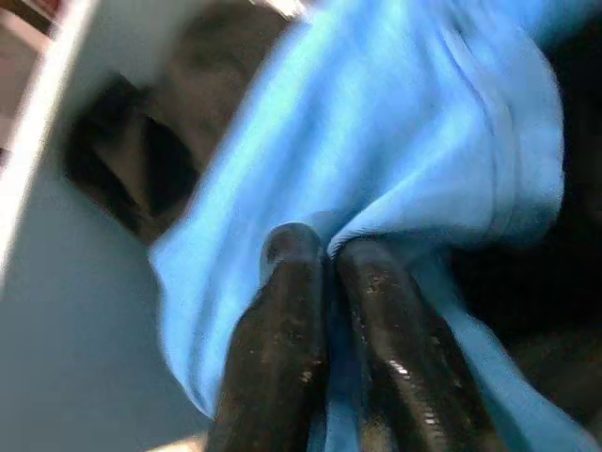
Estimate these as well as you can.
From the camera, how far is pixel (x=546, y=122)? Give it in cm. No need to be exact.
approximately 11 cm
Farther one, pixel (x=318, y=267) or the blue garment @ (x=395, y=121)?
the blue garment @ (x=395, y=121)
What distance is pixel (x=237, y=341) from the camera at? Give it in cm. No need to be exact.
approximately 6 cm
